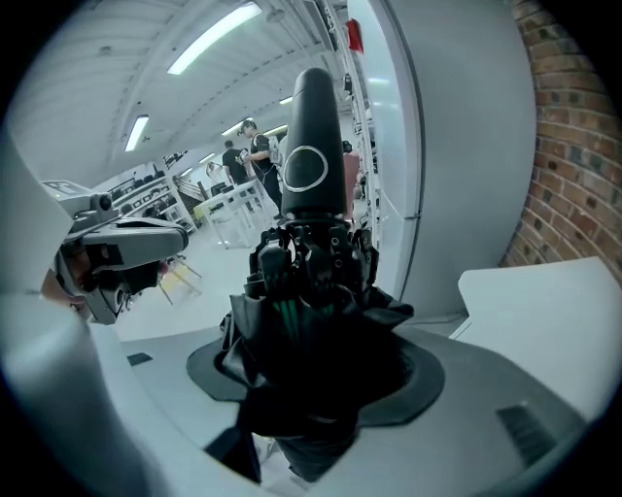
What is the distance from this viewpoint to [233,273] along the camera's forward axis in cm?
157.0

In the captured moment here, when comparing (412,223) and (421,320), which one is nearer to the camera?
(412,223)

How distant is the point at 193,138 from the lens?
3.004m

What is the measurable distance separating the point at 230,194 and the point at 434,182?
198.0cm

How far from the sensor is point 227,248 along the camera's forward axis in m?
2.127

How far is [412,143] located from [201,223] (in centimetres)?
529.7

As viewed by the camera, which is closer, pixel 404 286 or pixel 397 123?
pixel 397 123

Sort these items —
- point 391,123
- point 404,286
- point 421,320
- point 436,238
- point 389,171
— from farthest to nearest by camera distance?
point 421,320
point 404,286
point 389,171
point 436,238
point 391,123

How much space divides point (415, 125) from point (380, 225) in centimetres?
76.2

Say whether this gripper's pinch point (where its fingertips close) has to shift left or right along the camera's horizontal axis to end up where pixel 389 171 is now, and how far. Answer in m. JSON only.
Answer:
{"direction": "right", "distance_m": 0.318}

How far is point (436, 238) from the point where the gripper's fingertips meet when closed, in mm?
547

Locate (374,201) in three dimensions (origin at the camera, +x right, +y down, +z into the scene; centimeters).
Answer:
(43.1, -30.9, 93.1)

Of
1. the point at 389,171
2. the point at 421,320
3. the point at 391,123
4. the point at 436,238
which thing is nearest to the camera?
the point at 391,123

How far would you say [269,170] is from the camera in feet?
6.182

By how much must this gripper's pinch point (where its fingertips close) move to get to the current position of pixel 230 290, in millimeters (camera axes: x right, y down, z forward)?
(-809, 395, 1231)

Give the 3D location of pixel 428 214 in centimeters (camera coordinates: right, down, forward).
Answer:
(36.3, -10.2, 38.1)

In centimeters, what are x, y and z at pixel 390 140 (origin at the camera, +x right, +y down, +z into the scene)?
(27.3, -37.0, 40.6)

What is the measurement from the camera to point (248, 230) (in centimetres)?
251.7

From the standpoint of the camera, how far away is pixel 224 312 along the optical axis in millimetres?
1127

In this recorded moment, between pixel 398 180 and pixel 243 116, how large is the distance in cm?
510.1

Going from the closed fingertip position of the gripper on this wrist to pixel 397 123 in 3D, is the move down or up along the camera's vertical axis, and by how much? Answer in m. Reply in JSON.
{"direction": "up", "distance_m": 0.393}

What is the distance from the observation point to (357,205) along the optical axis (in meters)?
2.317

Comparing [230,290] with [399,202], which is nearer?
[399,202]

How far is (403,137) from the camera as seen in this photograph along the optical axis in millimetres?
291

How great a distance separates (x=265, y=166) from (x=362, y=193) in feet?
5.586

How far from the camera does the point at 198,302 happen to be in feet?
4.229

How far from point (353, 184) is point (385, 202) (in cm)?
69.3
